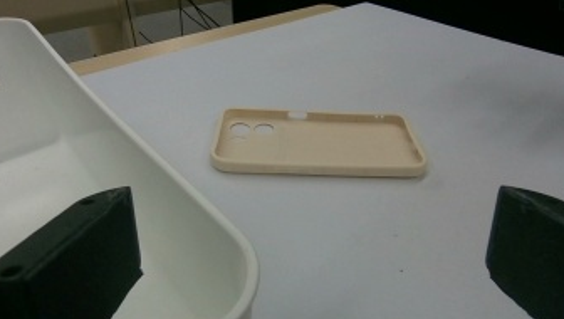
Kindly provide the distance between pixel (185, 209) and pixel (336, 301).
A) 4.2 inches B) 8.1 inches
A)
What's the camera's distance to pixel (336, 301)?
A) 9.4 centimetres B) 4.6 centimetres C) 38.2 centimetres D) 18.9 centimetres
D)
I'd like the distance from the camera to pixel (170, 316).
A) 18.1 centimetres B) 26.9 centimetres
A)
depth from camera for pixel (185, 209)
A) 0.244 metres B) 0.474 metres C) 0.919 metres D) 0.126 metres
D)
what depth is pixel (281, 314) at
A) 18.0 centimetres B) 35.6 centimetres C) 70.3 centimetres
A)
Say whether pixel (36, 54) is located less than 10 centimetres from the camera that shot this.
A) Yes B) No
B)
